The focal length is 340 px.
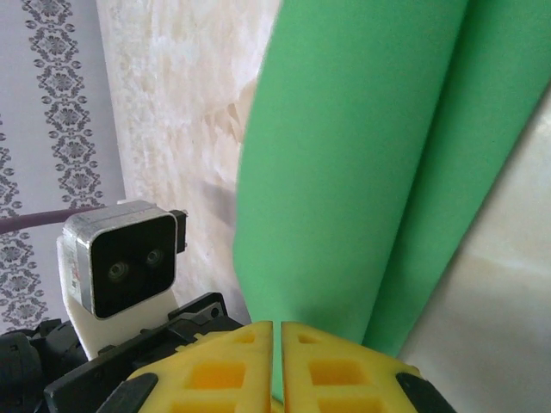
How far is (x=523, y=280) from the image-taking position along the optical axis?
0.229 ft

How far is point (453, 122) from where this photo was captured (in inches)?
2.91

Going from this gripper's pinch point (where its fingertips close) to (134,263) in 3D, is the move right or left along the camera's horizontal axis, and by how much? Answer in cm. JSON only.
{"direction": "left", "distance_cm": 6.2}

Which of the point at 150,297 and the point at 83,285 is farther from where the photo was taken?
the point at 150,297

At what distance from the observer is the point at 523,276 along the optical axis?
0.070 metres

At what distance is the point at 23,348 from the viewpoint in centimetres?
19.0

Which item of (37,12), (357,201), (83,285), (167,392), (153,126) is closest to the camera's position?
(167,392)

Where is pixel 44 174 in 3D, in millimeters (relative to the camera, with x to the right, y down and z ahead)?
(-420, -65, 609)

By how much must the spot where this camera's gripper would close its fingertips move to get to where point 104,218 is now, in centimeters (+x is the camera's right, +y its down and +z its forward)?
(-7.2, -3.2, 4.7)

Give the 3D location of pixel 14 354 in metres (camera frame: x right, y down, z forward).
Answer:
(-0.144, 0.080, 0.184)

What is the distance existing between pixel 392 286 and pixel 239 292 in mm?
131

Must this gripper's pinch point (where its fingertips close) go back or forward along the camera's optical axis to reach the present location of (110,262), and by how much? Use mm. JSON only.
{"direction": "forward", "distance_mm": 43}

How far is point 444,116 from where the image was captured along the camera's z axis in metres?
0.075

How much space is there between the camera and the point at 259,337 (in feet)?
0.260

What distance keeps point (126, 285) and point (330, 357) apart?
10.7 centimetres

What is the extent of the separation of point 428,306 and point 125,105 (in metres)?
0.478

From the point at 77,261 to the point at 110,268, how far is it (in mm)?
13

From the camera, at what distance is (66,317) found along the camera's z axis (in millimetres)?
683

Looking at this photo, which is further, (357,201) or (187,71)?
(187,71)

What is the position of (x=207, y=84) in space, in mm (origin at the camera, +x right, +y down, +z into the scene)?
(-40, -74, 198)

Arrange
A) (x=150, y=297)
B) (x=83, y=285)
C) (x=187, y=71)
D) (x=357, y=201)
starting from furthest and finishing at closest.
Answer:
(x=187, y=71), (x=150, y=297), (x=83, y=285), (x=357, y=201)

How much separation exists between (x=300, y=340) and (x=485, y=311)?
44 millimetres

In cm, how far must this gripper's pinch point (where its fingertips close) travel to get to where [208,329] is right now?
8.3

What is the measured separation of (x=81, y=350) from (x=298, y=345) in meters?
0.175

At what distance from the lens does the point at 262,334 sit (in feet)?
0.265

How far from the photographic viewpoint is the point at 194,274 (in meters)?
0.299

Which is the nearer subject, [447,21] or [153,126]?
[447,21]
